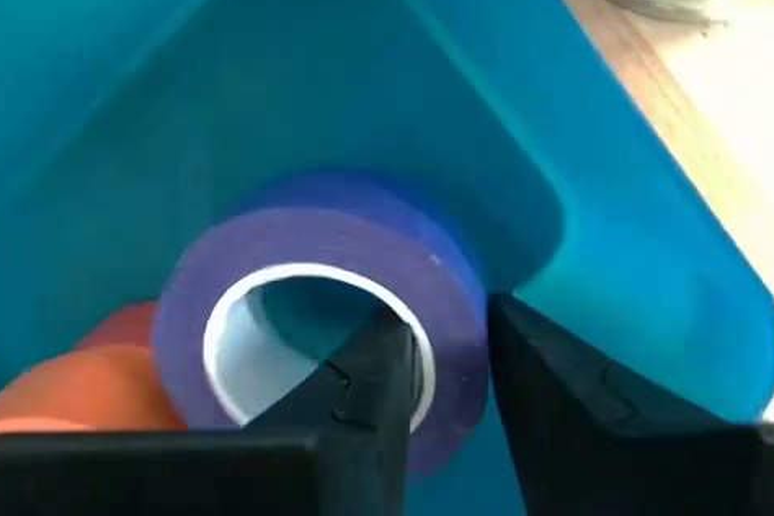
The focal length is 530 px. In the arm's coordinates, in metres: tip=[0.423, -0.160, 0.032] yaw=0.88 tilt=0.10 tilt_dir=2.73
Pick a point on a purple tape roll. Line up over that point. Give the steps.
Purple tape roll: pixel (317, 304)
Where the gripper would land: (458, 310)
Offset right in the image: about -0.033 m
Offset up in the image: about -0.008 m
Image right, in the arm's axes = (cos(yaw), sin(yaw)) = (cos(0.88), sin(0.88)) = (0.637, 0.771)
Image up, in the arm's axes = (-sin(yaw), cos(yaw)) = (-0.771, 0.637)
Move = offset right * image right + offset up * image up = -0.033 * (0.637, 0.771) + (-0.008) * (-0.771, 0.637) = (-0.015, -0.031) m
Target = tip + move = (0.423, -0.160) + (-0.015, -0.031) = (0.408, -0.191) m
Length of the move = sqrt((-0.015)^2 + (-0.031)^2) = 0.034 m
Lined up already (within 0.02 m)? 0.034 >= 0.02, so no
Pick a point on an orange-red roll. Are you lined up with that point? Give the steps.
Orange-red roll: pixel (56, 394)
Where the gripper would land: (458, 310)
Offset right in the image: about -0.079 m
Offset up in the image: about -0.013 m
Image right, in the arm's axes = (cos(yaw), sin(yaw)) = (cos(0.88), sin(0.88)) = (0.637, 0.771)
Image up, in the arm's axes = (-sin(yaw), cos(yaw)) = (-0.771, 0.637)
Move = offset right * image right + offset up * image up = -0.079 * (0.637, 0.771) + (-0.013) * (-0.771, 0.637) = (-0.040, -0.069) m
Target = tip + move = (0.423, -0.160) + (-0.040, -0.069) = (0.383, -0.229) m
Length of the move = sqrt((-0.040)^2 + (-0.069)^2) = 0.080 m
Lined up (within 0.02 m)? 0.080 >= 0.02, so no
